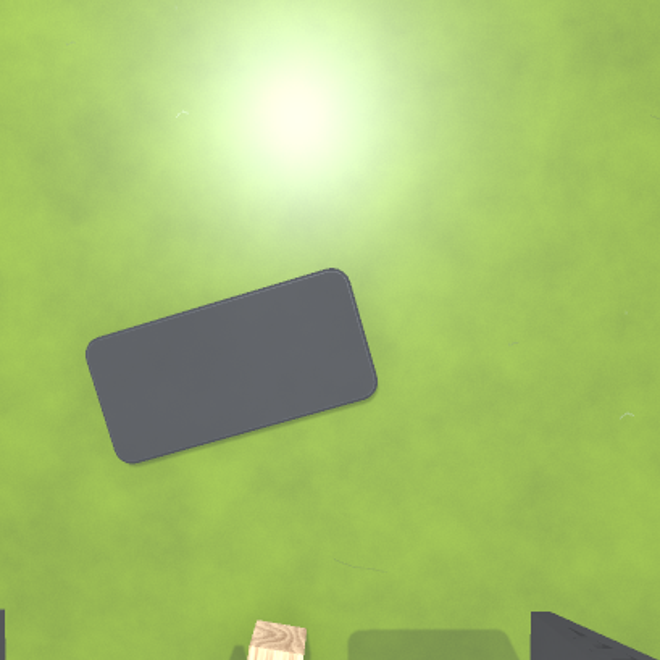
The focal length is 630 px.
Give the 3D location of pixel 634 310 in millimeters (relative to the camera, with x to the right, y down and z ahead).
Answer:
(154, -9, 329)

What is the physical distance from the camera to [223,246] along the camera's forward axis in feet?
1.09

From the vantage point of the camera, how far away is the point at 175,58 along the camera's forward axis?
0.33 metres

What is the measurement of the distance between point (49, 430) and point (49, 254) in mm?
95

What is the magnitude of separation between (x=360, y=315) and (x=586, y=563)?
0.18 meters

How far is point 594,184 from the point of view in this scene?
1.078 feet

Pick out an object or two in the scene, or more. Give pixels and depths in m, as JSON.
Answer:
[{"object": "phone", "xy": [233, 367], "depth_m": 0.326}]

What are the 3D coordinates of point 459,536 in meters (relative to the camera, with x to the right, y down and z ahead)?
(0.068, 0.110, 0.332)

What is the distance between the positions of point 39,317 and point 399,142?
0.690 ft

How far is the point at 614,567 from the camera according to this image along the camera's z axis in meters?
0.33

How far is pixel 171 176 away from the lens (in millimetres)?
333

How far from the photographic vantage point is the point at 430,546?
333mm

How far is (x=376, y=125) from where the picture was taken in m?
0.33

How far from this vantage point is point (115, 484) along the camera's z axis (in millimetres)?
336

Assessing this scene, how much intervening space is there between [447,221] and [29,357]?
233mm
